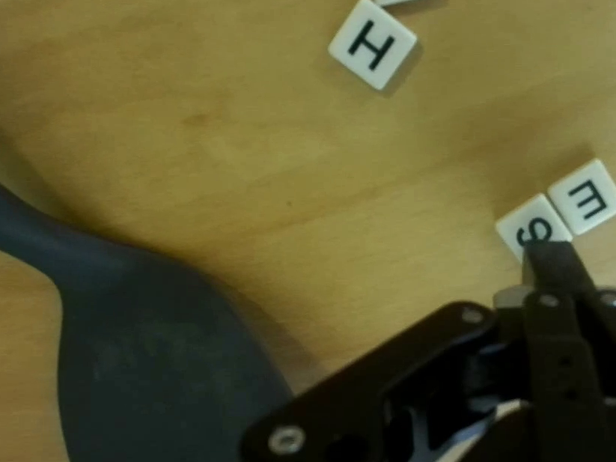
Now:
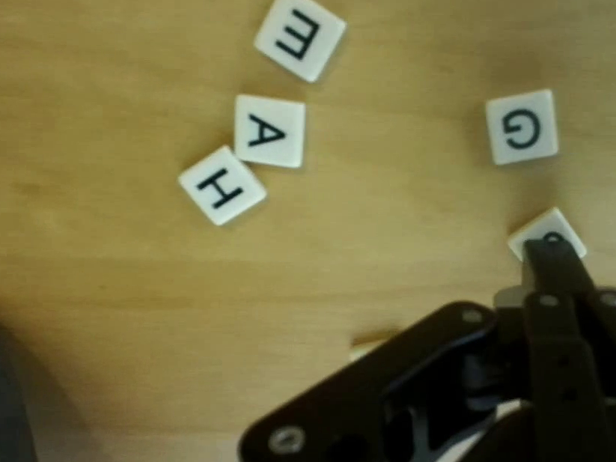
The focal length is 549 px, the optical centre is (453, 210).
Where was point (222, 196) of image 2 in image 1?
[376, 53]
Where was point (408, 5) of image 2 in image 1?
out of view
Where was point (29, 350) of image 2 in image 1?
[241, 294]
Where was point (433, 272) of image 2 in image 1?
[611, 68]
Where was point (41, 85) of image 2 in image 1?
[177, 4]
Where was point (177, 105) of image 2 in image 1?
out of view
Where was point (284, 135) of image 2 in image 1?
out of view
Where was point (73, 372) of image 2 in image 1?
[285, 304]
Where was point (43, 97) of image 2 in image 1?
[183, 16]
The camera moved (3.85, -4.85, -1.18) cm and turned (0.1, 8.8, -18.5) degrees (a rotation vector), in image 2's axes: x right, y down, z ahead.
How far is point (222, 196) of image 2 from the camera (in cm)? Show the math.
Same point in image 1: (376, 53)
Lens distortion: small
Without the rotation = (376, 53) rotated by (-0.1, -8.8, 18.5) degrees = (345, 19)
Parallax in y = 19 - 196 = -177 px
Pixels from centre = 19 - 210 = -191 px
Depth = (focal length · move down - pixels from centre · move ahead) / parallax = (549 · (-4.85) - (-191) · (-1.18)) / (-177) = (-2662.65 - 225.38) / (-177) = -2888.03 / (-177) = 16.3 cm
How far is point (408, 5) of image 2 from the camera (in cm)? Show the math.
Same point in image 1: out of view, so can't triangulate
Estimated depth ≈ 14.9 cm
